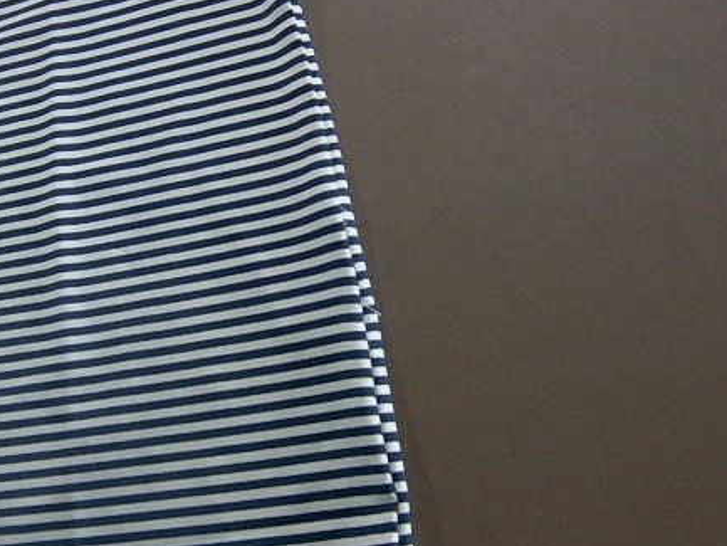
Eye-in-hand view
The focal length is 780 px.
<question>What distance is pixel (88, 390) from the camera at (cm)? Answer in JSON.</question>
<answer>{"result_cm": 28.1}</answer>
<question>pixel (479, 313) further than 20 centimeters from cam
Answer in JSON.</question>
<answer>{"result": true}</answer>
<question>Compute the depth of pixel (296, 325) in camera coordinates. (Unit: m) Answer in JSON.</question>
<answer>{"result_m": 0.273}</answer>
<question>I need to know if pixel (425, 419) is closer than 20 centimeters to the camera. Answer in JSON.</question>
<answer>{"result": false}</answer>
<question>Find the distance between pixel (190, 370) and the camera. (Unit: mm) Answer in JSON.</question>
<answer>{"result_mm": 276}</answer>
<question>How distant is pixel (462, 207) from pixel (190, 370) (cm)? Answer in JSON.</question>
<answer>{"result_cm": 11.3}</answer>
